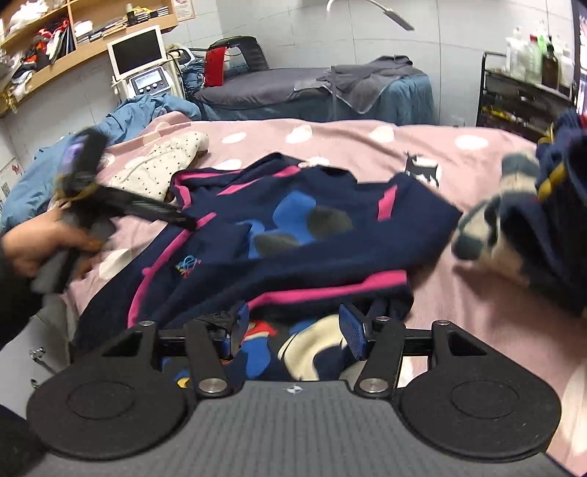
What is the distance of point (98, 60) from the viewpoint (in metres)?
1.185

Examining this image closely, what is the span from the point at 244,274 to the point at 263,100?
1247 millimetres

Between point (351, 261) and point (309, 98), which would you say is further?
point (309, 98)

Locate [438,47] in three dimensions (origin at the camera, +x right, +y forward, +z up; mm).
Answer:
(766, 1038, 1020)

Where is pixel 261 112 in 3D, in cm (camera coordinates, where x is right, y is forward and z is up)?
(-17.8, 132.4, 66.6)

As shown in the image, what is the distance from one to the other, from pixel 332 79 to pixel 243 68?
155.2 centimetres

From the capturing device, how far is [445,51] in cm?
102.2

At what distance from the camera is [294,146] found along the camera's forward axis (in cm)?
59.8

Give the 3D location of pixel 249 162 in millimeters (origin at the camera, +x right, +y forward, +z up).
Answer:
(-101, 583, 170)

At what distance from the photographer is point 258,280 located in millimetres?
258

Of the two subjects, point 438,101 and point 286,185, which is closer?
point 286,185

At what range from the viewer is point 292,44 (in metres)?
1.732

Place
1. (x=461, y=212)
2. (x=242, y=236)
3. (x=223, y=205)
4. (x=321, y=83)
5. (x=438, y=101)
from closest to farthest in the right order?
(x=461, y=212) < (x=242, y=236) < (x=223, y=205) < (x=321, y=83) < (x=438, y=101)

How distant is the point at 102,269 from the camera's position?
14.79 inches

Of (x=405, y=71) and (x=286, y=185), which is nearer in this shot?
(x=286, y=185)

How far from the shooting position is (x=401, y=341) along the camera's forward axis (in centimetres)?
7.6

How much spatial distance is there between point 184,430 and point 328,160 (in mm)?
500

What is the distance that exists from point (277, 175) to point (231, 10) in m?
2.606

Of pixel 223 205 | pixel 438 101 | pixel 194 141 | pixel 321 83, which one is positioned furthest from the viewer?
pixel 438 101

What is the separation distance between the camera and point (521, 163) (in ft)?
0.633

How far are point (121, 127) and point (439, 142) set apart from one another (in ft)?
3.749

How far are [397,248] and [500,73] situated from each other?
0.903m

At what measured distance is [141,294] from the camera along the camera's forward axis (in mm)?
299
